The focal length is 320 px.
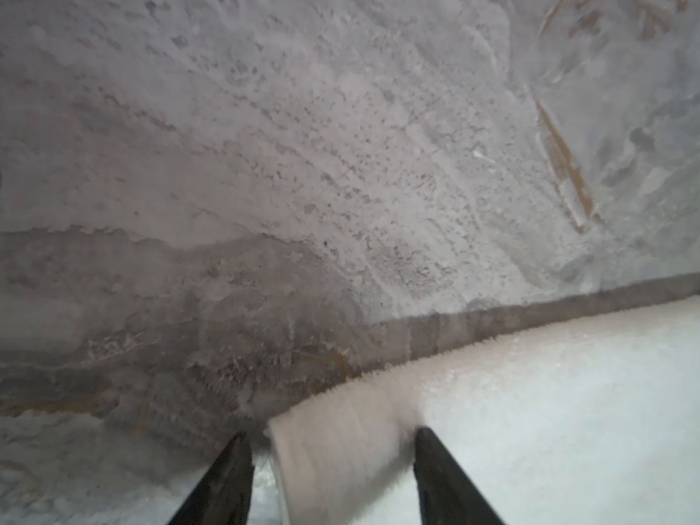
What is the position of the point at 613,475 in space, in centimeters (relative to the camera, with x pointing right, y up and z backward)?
(11.2, -8.5, -14.0)

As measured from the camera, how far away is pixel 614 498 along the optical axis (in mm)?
143

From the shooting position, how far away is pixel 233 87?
90mm

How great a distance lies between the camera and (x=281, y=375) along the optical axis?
100 mm

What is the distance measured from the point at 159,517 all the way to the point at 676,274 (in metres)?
0.226

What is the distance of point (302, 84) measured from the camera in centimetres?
9.5

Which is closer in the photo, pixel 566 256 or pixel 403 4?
pixel 403 4

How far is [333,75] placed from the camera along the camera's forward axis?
0.098 meters

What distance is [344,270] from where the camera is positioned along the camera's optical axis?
10.4cm

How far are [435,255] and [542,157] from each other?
5.6 centimetres

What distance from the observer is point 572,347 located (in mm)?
124

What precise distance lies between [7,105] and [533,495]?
0.673ft

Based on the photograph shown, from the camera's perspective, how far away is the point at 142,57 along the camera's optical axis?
82 millimetres

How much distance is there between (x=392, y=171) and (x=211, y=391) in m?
0.087

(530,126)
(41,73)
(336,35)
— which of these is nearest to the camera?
(41,73)

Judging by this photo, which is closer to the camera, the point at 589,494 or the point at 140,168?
the point at 140,168

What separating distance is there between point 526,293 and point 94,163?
149mm

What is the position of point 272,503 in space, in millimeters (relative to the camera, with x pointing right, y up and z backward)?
(-26, -75, -102)

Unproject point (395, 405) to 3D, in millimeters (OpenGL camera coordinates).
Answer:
(14, -42, -100)

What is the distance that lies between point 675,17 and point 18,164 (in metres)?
0.237

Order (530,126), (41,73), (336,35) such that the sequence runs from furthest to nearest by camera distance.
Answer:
(530,126)
(336,35)
(41,73)

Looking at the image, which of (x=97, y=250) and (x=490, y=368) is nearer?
(x=97, y=250)

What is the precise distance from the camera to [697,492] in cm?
16.3
